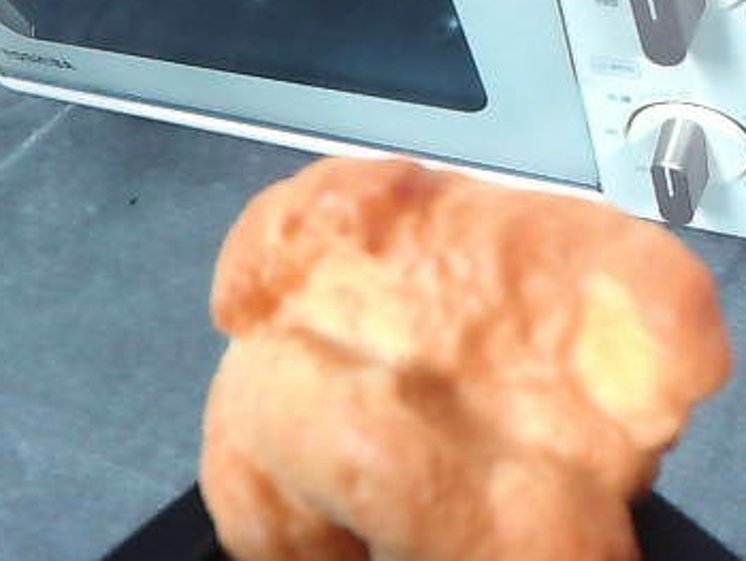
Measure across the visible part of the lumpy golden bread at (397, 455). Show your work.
Actual span ≈ 4.7 cm
Edge pixels: (201, 455), (663, 455)
Span in pixels = 663 - 201 = 462 px
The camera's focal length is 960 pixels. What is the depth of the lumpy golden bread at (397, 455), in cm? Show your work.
Distance from the camera = focal length * actual span / span in pixels = 960 * 4.7 / 462 = 9.8 cm
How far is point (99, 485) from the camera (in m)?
0.373
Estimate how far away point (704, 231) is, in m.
0.354
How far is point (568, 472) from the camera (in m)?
0.092
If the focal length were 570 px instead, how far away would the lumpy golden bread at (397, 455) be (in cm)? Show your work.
Distance from the camera = focal length * actual span / span in pixels = 570 * 4.7 / 462 = 5.8 cm
